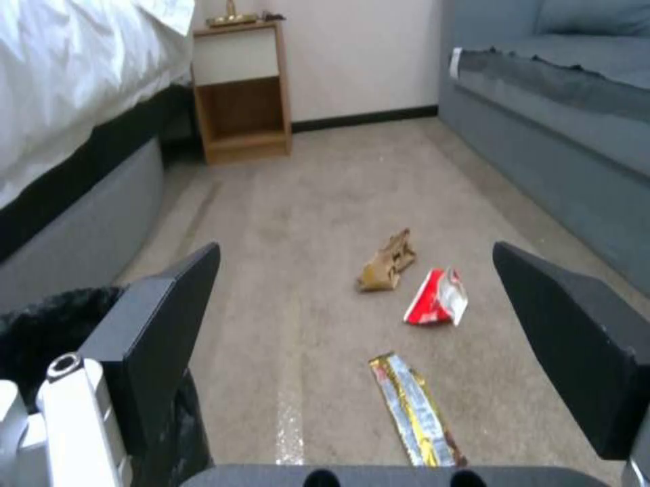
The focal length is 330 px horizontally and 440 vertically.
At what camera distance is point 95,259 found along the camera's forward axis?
0.823 m

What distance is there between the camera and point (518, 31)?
1.557m

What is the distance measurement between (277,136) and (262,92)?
293mm

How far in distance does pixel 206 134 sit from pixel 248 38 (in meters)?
0.383

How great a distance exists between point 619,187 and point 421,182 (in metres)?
0.597

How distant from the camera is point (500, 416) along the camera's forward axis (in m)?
0.513

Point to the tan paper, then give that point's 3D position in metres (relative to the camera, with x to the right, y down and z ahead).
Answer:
(387, 262), at (0.143, 0.026, 0.779)

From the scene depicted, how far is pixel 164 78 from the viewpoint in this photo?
1.190m

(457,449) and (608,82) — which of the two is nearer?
(457,449)

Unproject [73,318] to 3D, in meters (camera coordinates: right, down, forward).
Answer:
(-0.245, 0.052, 0.318)

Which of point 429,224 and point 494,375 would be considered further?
point 429,224

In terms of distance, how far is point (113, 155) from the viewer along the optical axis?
0.948 meters

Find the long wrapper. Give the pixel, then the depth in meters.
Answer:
(414,409), 0.523 meters

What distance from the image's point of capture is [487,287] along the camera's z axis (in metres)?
0.746

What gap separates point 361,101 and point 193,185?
0.967m

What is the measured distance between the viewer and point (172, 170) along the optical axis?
61.67 inches

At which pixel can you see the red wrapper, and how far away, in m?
(438,298), 0.666 m

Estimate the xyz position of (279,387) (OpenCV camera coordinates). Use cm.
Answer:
(-8.4, 18.8, 59.2)

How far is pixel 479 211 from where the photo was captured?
3.310 feet

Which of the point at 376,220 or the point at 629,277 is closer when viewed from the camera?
the point at 629,277
